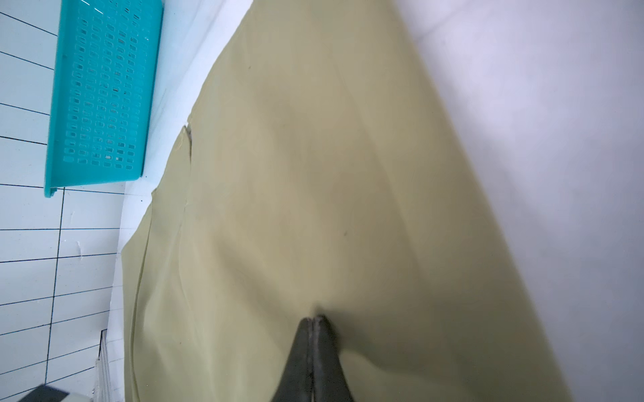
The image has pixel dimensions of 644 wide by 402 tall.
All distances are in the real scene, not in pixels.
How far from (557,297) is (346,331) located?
0.231ft

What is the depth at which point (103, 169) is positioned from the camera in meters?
0.34

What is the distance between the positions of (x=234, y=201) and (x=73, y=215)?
1.998ft

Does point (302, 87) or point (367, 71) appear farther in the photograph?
point (302, 87)

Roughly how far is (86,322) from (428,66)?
32.58 inches

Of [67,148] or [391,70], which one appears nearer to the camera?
[391,70]

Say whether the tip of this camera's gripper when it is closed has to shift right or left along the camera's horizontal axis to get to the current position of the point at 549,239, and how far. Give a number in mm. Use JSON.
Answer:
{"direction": "right", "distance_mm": 55}

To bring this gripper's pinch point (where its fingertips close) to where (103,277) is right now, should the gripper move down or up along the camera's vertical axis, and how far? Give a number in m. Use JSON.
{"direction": "down", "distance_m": 0.126}

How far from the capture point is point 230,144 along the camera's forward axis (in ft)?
0.47

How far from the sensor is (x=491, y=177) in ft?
0.20

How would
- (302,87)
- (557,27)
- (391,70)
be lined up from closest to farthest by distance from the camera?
(557,27) → (391,70) → (302,87)

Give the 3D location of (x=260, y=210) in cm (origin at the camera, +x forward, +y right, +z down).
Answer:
(11.8, -2.8, 0.5)

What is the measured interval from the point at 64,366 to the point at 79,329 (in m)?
0.09

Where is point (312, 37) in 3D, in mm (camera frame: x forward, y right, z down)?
(103, -1, -70)

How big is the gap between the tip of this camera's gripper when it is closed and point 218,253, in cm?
7.5

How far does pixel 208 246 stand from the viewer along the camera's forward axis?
14.7 cm

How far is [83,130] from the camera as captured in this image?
0.32 m

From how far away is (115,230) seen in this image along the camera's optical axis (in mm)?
554

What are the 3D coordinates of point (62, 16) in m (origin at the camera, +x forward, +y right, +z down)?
(0.282, -0.315, -0.217)

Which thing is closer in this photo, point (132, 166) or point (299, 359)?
point (299, 359)

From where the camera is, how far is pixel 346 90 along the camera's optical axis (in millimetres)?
89

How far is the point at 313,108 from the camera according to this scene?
0.10 meters

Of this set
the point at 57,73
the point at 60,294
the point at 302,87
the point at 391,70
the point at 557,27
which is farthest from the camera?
the point at 60,294

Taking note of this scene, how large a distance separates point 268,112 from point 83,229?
64.6 centimetres

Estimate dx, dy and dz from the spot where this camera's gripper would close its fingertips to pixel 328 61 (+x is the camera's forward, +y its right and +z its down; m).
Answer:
(0.000, 0.006, -0.106)

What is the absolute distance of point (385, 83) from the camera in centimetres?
7.9

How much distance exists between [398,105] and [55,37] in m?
0.69
